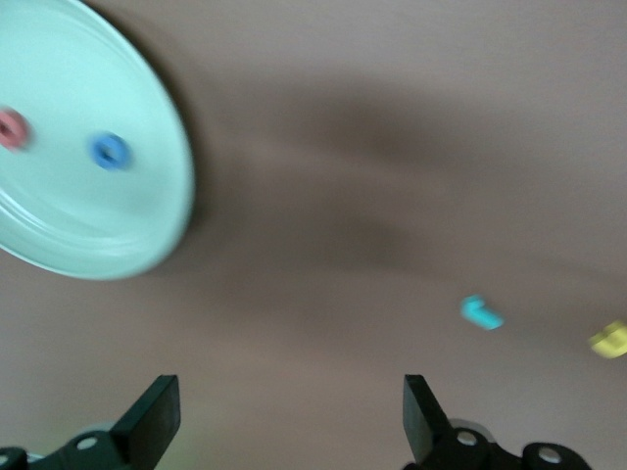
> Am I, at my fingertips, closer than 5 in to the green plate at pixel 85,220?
no
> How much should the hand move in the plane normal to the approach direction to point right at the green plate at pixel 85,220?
left by 6.6 in, up by 2.6 in
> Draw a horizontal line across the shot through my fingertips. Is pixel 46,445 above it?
no
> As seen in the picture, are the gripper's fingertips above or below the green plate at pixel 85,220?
below
